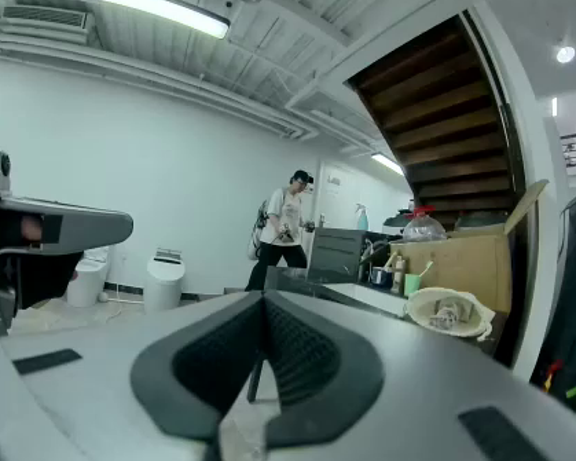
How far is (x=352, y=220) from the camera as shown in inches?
155.82

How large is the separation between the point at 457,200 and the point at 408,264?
2.287m

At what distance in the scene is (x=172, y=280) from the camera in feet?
5.859

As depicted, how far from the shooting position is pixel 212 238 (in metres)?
2.585

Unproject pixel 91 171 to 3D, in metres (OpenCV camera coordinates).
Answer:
(-2.270, -0.585, 1.721)

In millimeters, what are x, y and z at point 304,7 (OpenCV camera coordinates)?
(202, -1825, 1133)

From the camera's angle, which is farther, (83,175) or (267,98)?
(267,98)

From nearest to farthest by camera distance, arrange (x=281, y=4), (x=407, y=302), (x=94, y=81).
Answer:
1. (x=407, y=302)
2. (x=281, y=4)
3. (x=94, y=81)

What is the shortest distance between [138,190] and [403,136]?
127.08 inches

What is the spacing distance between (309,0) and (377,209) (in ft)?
13.000

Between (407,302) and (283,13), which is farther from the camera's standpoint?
(283,13)

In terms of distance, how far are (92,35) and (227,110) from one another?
203.9cm

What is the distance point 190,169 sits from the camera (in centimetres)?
235.7

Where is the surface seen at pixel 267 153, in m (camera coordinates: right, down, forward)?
(-0.295, -1.137, 2.920)

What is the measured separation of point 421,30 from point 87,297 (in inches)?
143.51

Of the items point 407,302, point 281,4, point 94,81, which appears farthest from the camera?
point 94,81

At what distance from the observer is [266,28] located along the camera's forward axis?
1.386 m

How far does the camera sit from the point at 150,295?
1748 mm

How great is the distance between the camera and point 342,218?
3819mm

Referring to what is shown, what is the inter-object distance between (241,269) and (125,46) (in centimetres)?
329.3

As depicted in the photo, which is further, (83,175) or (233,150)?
(233,150)

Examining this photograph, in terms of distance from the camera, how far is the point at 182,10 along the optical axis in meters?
0.894

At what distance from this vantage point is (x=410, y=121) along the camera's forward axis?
191.4 cm
